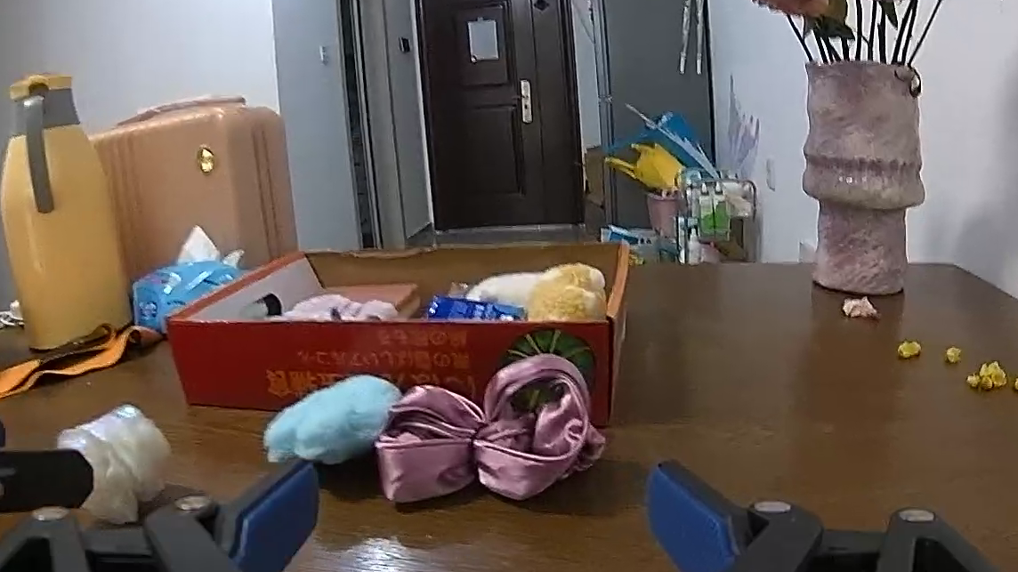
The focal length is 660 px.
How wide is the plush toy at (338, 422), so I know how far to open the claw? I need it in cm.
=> 4.3 centimeters.
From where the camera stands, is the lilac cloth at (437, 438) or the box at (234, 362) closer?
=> The lilac cloth.
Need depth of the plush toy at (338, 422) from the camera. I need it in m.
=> 0.349 meters.
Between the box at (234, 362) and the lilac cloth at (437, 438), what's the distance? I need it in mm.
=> 191 millimeters.
